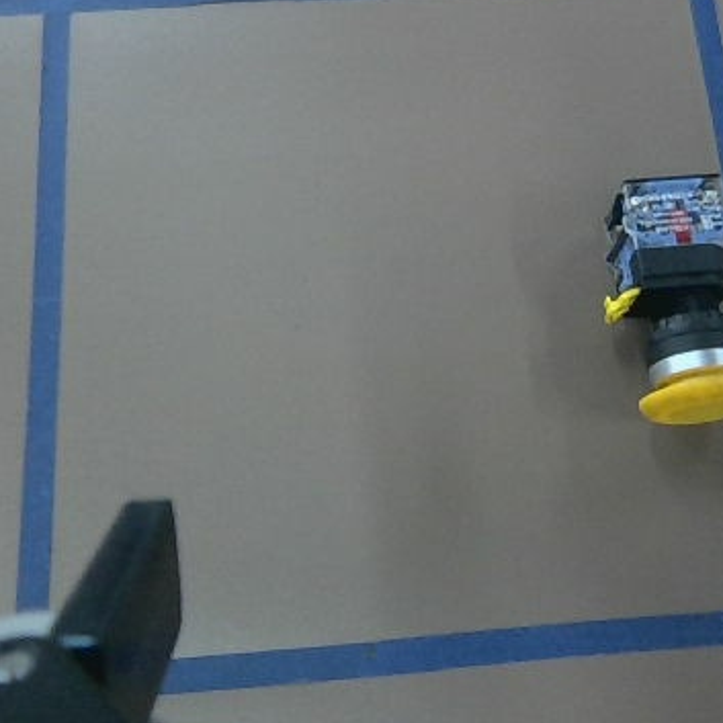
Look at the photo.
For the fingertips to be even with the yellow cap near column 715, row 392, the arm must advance 5.0 inches.
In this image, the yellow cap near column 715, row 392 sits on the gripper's right.
